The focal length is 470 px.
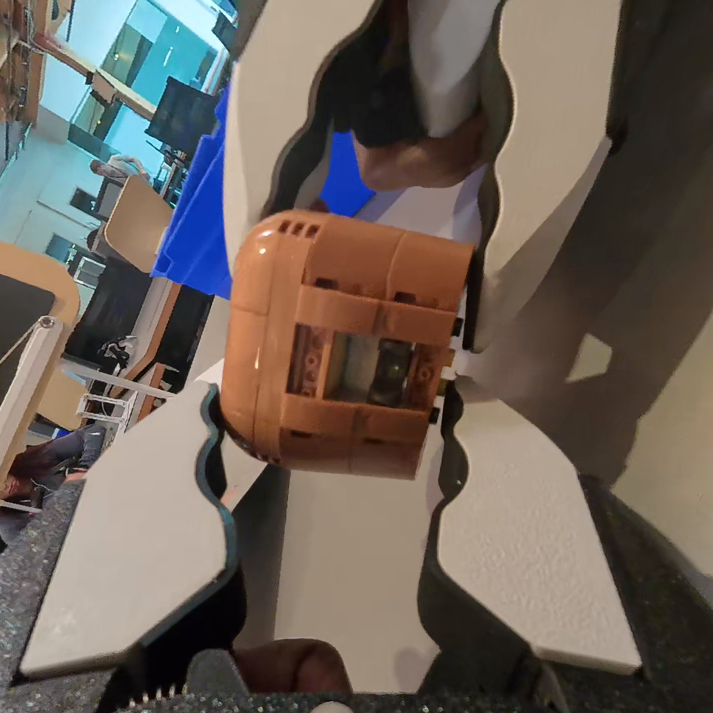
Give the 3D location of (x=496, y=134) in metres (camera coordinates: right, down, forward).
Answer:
(0.035, -0.055, 0.131)

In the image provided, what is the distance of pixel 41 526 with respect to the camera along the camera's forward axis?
0.074 metres

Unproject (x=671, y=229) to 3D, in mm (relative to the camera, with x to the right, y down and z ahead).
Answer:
(96, -37, 154)

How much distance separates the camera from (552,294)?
7.05 inches

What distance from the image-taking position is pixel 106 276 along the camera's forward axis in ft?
7.954

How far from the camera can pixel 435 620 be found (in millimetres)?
71

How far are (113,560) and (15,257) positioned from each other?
518 millimetres

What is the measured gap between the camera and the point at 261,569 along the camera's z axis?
25.5 cm

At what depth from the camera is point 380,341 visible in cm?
10.8

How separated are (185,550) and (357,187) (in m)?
0.310

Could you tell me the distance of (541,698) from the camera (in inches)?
2.27

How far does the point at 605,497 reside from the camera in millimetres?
85

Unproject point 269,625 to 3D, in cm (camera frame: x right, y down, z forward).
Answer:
(-4.6, 14.1, 22.5)

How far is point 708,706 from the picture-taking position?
52mm
